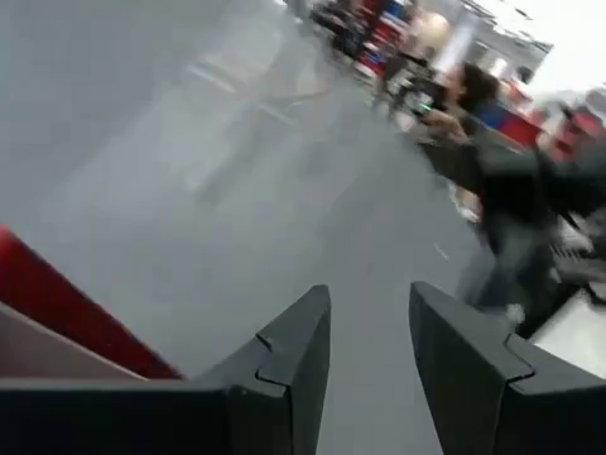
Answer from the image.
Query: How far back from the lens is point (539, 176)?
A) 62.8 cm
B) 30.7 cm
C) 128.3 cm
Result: B) 30.7 cm
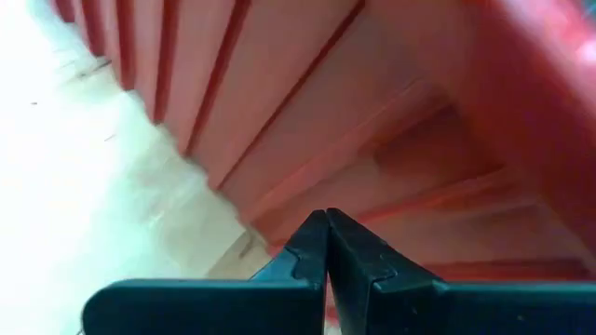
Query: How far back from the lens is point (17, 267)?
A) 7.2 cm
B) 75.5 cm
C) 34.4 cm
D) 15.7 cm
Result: D) 15.7 cm
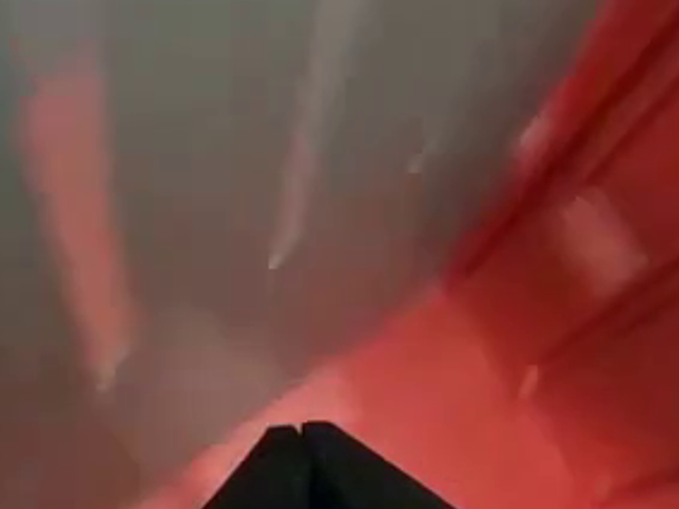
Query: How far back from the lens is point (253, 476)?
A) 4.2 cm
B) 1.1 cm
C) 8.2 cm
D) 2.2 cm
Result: C) 8.2 cm
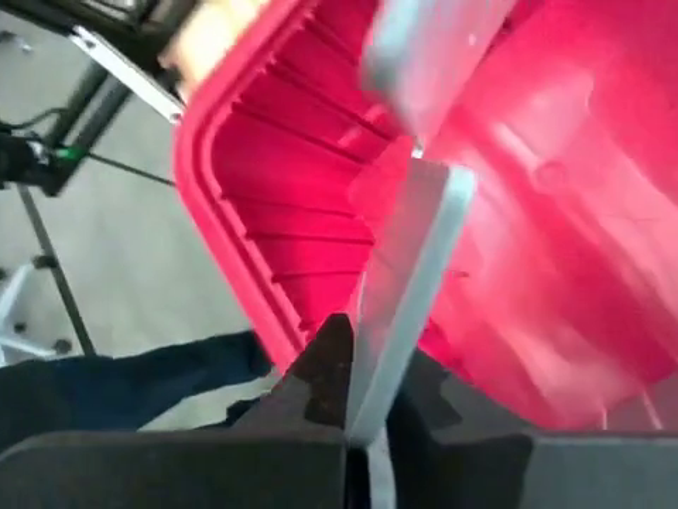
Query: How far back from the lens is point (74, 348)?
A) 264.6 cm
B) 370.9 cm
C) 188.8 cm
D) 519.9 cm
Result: C) 188.8 cm
